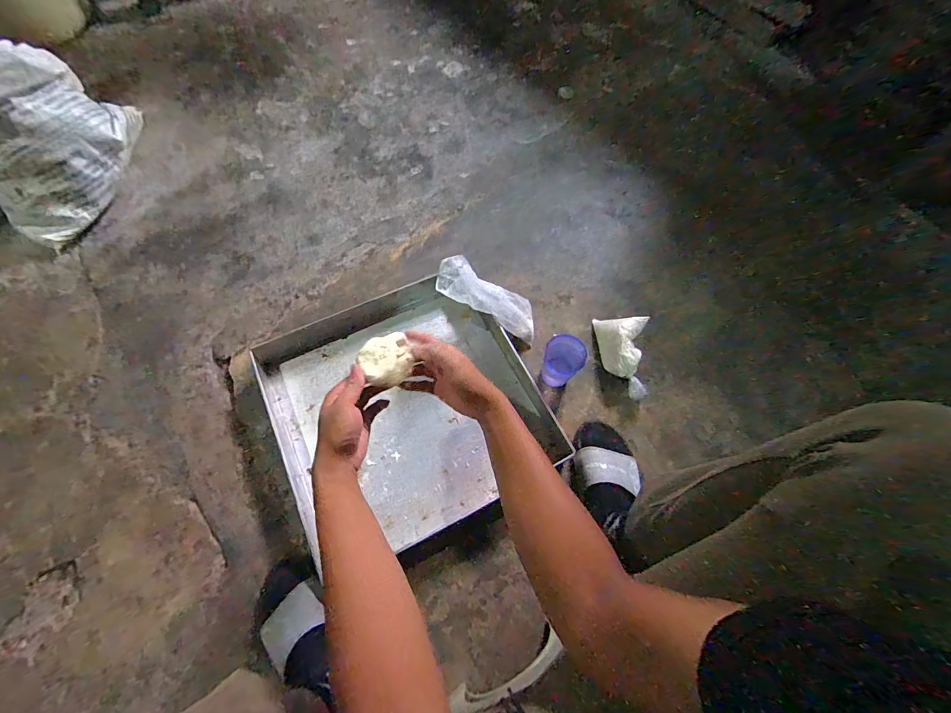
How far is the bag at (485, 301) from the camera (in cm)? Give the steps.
Opposite edges: (438, 267), (534, 324)
True size ≈ 22.0 cm
Apparent size = √((534 - 438)² + (324 - 267)²) = 112 px
Focal length ≈ 400 px
Distance from the camera = focal length × true size / apparent size = 400 × 22.0 / 112 = 78.6 cm
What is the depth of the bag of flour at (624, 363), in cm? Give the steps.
Opposite edges: (635, 316), (635, 400)
True size ≈ 17.0 cm
Apparent size = 400 - 316 = 84 px
Distance from the camera = focal length × true size / apparent size = 400 × 17.0 / 84 = 81.0 cm
